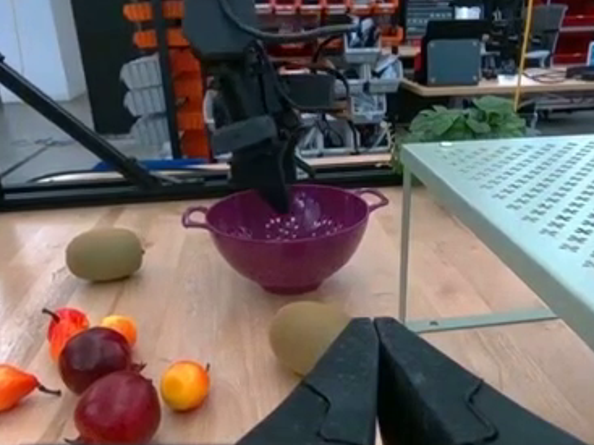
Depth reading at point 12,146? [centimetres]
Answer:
374.1 cm
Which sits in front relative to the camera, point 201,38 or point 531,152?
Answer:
point 531,152
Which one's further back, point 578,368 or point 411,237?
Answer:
point 411,237
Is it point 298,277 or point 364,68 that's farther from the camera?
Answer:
point 364,68
